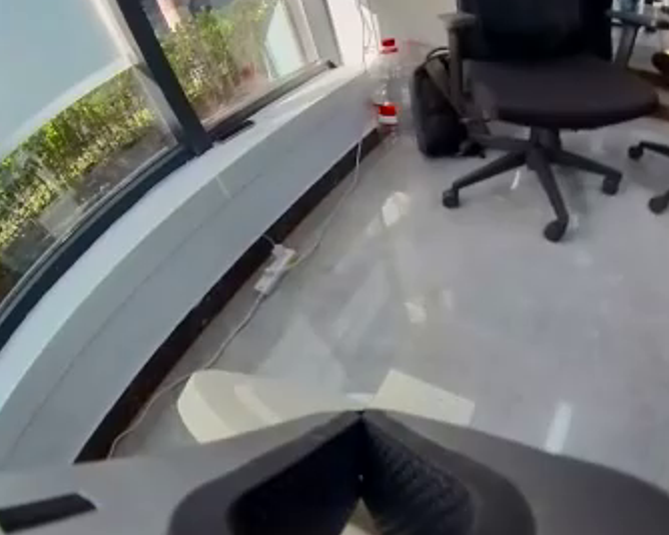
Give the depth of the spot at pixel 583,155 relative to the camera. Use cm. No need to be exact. 98 centimeters.
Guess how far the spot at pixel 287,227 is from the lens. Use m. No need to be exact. 1.16 meters.
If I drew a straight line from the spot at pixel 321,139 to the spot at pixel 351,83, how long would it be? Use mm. 310 millimeters.
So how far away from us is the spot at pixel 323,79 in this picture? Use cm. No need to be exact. 129 centimeters.
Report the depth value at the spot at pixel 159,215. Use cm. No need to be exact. 81 centimeters.
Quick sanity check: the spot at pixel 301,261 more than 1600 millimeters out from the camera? No.
